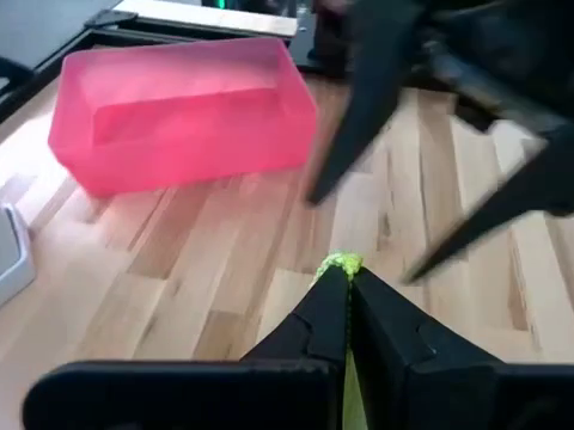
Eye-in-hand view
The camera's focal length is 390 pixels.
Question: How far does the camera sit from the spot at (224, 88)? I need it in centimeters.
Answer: 49.7 centimeters

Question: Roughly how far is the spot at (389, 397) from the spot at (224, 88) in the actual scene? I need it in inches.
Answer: 18.9 inches

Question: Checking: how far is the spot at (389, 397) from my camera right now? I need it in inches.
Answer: 2.6 inches

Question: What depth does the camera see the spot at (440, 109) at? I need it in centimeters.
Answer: 48.0 centimeters

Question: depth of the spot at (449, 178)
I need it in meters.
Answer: 0.396 meters

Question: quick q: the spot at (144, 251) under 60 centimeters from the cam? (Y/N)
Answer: Y

